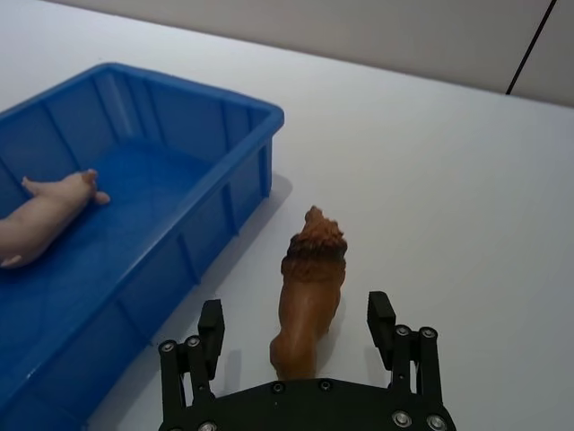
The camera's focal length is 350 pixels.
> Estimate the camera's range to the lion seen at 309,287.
6.9 inches.
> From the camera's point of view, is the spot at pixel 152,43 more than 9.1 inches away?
Yep.
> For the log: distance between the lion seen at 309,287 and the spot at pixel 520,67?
15.8 inches.
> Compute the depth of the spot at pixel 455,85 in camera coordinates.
16.9 inches.
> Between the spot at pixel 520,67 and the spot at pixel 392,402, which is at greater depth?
The spot at pixel 520,67.
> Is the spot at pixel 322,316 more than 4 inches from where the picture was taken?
Yep.
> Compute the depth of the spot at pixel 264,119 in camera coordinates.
10.2 inches.
